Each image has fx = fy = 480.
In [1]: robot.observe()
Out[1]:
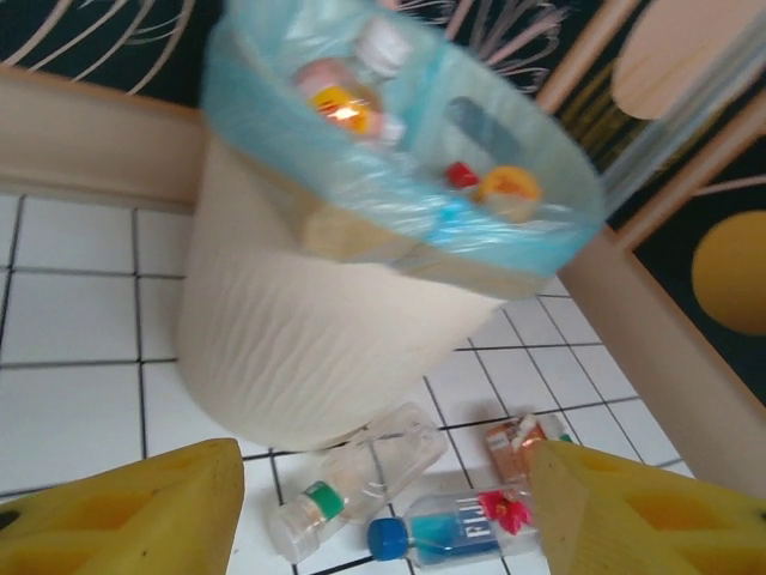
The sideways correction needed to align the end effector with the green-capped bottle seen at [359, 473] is 2.2 centimetres left.
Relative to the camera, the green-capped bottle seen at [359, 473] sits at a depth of 43.4 centimetres.
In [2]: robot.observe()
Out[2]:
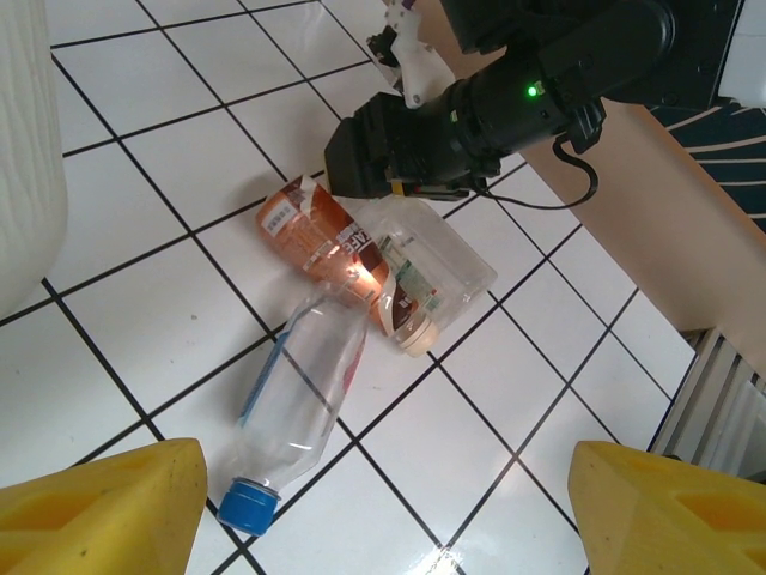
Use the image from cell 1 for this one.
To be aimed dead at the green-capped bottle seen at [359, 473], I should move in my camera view down.
